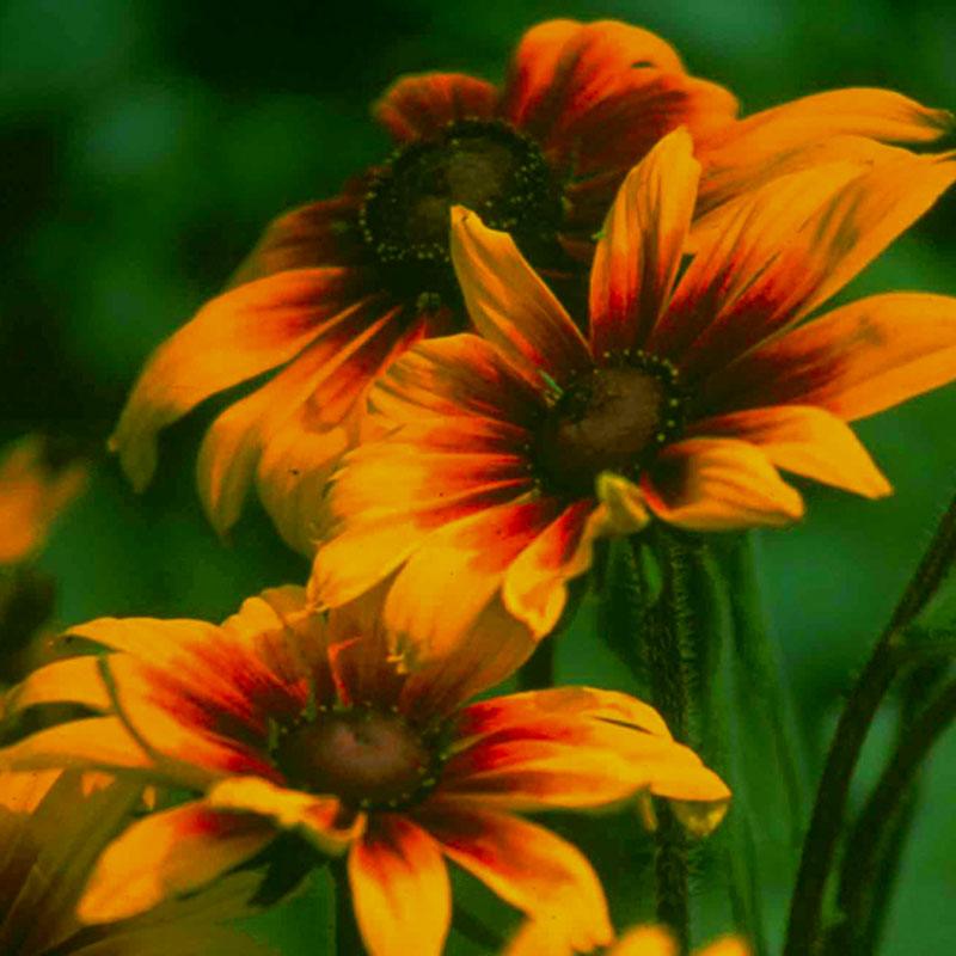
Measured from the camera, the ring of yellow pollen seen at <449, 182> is 39 centimetres away.
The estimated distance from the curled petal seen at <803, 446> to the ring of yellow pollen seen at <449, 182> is 8 centimetres.
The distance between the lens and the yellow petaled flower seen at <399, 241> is 39 centimetres.
